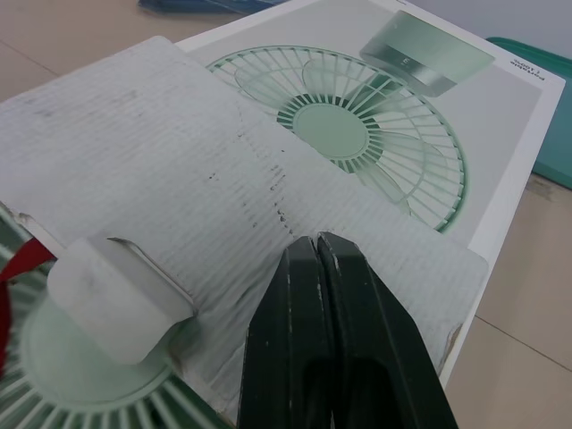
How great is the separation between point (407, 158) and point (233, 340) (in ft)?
0.30

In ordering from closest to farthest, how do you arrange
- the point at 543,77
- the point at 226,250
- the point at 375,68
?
1. the point at 226,250
2. the point at 375,68
3. the point at 543,77

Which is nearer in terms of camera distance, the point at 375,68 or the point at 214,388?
the point at 214,388

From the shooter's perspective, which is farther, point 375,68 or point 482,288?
point 375,68

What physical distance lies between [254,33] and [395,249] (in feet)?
0.39

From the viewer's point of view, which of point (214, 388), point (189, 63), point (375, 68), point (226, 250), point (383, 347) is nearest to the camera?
point (383, 347)

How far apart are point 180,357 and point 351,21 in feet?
0.60

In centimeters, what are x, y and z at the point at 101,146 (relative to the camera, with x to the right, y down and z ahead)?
(-5.9, -2.3, 11.0)

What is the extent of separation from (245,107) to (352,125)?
42mm

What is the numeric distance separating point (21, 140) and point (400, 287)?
4.72 inches

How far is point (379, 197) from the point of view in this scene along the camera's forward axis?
0.12 metres

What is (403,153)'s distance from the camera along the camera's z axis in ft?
0.44

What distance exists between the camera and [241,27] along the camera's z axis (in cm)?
16.1

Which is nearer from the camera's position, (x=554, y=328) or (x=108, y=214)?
(x=108, y=214)

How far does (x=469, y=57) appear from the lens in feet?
0.62

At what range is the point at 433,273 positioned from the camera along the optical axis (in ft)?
0.34

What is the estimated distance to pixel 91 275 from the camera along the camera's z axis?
82 millimetres

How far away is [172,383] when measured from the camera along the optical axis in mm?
87

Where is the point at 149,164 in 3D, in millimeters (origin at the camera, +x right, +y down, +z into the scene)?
(-44, -18, 112)

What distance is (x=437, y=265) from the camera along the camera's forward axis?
0.11m

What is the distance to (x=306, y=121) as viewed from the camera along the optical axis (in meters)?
0.13

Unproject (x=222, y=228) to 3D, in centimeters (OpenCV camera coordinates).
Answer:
(-1.9, 0.3, 10.5)

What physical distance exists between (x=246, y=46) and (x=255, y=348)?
135 mm
